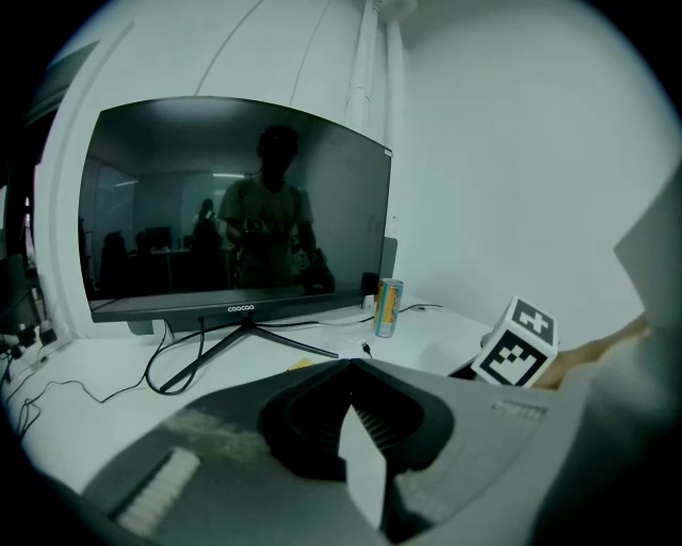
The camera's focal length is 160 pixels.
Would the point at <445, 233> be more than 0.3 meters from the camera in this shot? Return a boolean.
true
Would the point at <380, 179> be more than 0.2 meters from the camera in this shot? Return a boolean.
true
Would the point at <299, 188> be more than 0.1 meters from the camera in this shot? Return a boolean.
true
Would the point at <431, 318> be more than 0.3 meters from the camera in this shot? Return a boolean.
true
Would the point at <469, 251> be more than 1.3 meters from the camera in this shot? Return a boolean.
false
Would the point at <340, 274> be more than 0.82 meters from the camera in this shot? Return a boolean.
false
